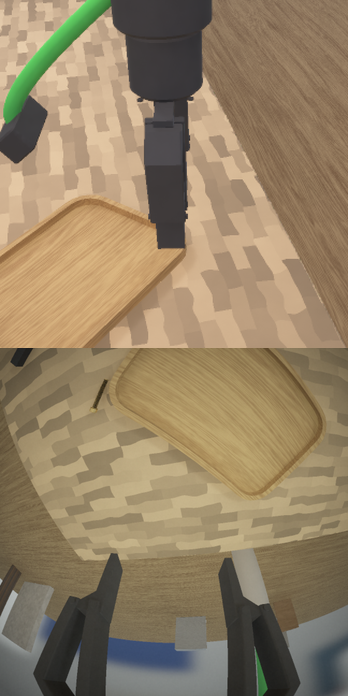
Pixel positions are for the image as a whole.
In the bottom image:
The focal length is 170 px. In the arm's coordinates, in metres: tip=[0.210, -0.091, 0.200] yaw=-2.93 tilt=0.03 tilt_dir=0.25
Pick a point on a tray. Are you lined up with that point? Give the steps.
Tray: pixel (224, 411)
Where the gripper would land: (176, 486)
Error right in the picture ≈ 0.047 m
Error up in the picture ≈ 0.100 m
Picture right, in the arm's axes = (cos(yaw), sin(yaw)) = (cos(-2.93), sin(-2.93)) = (-0.978, -0.210)
Picture up, in the arm's axes = (-sin(yaw), cos(yaw)) = (0.210, -0.978)
Move = error right × picture right + error up × picture up = 0.047 × (-0.978, -0.210) + 0.100 × (0.210, -0.978) = (-0.025, -0.108) m
New position = tip + move = (0.210, -0.091) + (-0.025, -0.108) = (0.185, -0.199) m
Length of the move = √((-0.025)² + (-0.108)²) = 0.111 m
Lined up (within 0.02 m)? 0.111 ≥ 0.02, so no
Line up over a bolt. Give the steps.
Bolt: pixel (98, 397)
Where the gripper would land: (176, 486)
Error right in the picture ≈ -0.089 m
Error up in the picture ≈ 0.117 m
Picture right, in the arm's axes = (cos(yaw), sin(yaw)) = (cos(-2.93), sin(-2.93)) = (-0.978, -0.210)
Picture up, in the arm's axes = (-sin(yaw), cos(yaw)) = (0.210, -0.978)
Move = error right × picture right + error up × picture up = -0.089 × (-0.978, -0.210) + 0.117 × (0.210, -0.978) = (0.112, -0.096) m
New position = tip + move = (0.210, -0.091) + (0.112, -0.096) = (0.322, -0.187) m
Length of the move = √(0.112² + (-0.096)²) = 0.148 m
Lined up to begin with (within 0.02 m)? 0.148 ≥ 0.02, so no
